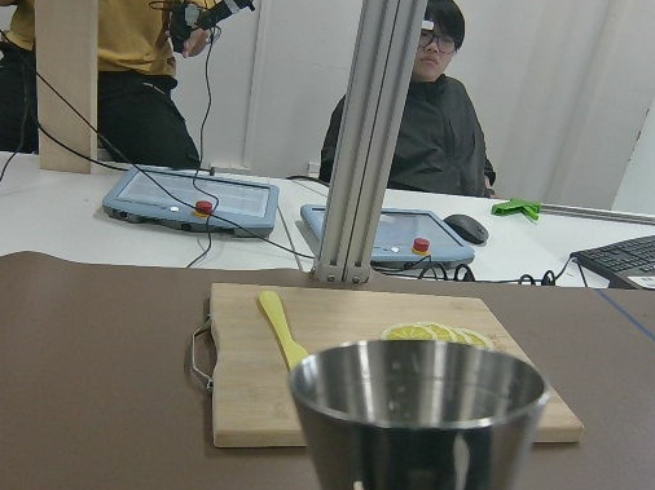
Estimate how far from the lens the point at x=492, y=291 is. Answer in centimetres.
80.3

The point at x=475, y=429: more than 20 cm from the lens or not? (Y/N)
N

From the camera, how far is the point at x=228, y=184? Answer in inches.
48.7

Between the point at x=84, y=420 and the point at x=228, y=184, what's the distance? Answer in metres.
0.810

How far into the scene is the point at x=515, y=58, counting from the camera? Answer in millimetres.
2759

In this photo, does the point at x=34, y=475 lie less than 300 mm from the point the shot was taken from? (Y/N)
N

